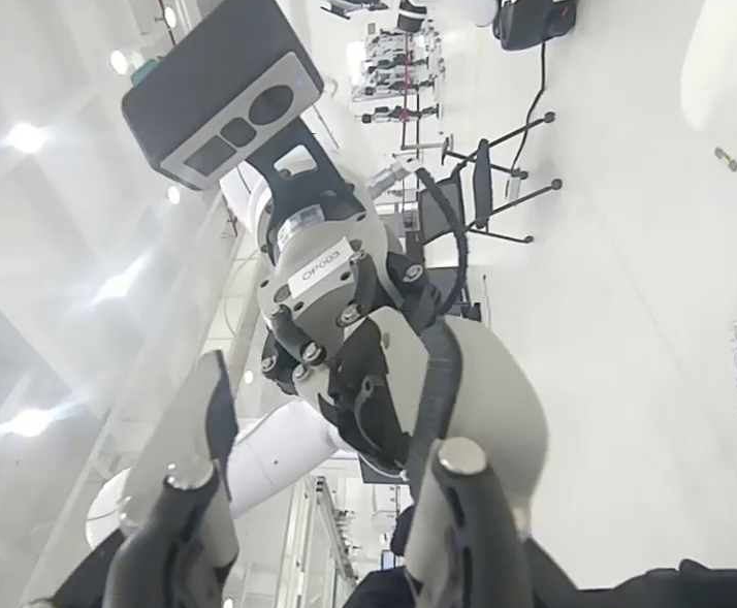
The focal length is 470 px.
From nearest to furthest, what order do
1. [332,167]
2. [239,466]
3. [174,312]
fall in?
[332,167] → [239,466] → [174,312]

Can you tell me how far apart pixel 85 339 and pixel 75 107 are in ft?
8.267

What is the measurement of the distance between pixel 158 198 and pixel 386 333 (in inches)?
261.58

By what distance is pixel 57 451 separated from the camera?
4.411 metres

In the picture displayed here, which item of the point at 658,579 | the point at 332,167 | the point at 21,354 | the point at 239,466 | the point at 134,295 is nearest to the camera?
the point at 332,167

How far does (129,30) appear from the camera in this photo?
5.727 meters

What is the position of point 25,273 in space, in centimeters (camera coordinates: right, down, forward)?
(-342.1, -29.5, 423.8)

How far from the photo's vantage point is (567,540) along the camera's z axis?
2.451 metres

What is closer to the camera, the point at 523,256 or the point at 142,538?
the point at 142,538

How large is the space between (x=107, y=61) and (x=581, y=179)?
18.175 ft

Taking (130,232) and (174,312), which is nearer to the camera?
(130,232)

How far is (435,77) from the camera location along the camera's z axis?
543.2 centimetres

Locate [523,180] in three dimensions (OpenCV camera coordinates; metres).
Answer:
(1.035, -0.820, 3.416)

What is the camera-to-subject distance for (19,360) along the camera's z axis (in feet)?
13.743

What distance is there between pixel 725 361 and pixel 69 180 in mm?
5648

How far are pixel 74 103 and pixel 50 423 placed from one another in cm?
347.8

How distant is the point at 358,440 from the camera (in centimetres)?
15.7

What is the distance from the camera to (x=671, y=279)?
1.676 m

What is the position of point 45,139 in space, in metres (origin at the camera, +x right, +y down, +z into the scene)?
(-3.360, -1.672, 4.595)

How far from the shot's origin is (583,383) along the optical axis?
7.610 ft

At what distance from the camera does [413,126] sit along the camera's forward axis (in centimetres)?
569.0

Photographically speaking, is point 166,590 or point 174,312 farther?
point 174,312

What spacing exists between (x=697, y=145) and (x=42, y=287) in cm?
518.3
